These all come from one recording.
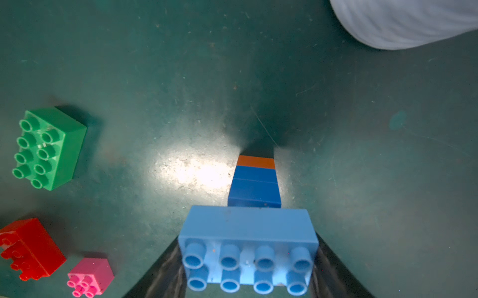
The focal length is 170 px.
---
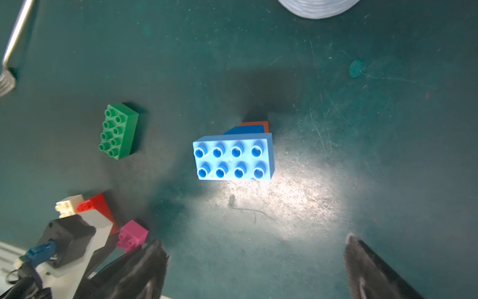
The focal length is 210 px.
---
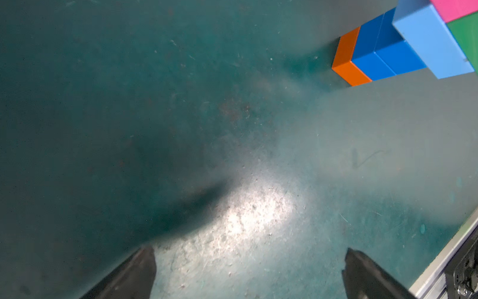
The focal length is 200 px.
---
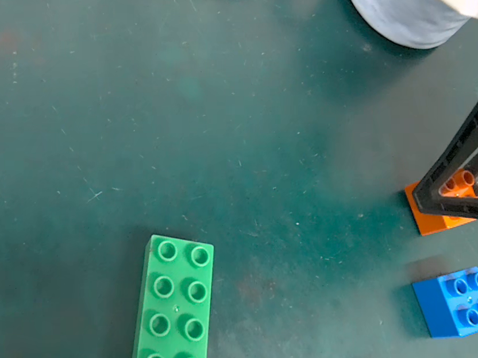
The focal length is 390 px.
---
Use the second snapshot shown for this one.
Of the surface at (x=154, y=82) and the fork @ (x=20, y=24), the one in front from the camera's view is the surface at (x=154, y=82).
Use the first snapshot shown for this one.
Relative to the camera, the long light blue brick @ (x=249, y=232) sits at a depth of 8 centimeters.
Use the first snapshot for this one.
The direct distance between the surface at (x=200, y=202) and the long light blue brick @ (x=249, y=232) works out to 11 centimeters.
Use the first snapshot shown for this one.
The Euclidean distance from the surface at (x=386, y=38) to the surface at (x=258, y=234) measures 13 centimeters.
